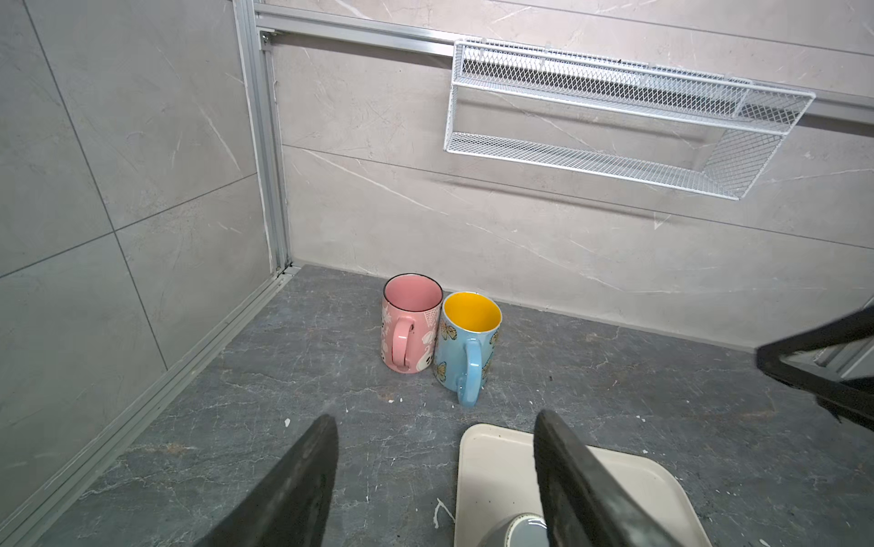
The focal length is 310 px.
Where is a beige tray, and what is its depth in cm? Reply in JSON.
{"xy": [499, 492], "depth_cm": 34.3}
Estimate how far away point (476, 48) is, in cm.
46.4
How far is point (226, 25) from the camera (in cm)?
47.2
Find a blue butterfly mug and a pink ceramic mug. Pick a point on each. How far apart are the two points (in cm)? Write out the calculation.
Blue butterfly mug: pixel (469, 312), depth ~ 46.3 cm
Pink ceramic mug: pixel (411, 291), depth ~ 47.5 cm
Offset in the image plane ~ 9.3 cm
Depth offset = 47.5 - 46.3 = 1.2 cm
Straight-line distance = sqrt(offset in the image plane**2 + depth offset**2) = sqrt(9.3**2 + 1.2**2) = 9.4 cm
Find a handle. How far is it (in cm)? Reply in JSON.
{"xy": [405, 322], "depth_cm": 39.2}
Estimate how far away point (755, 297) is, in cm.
61.6
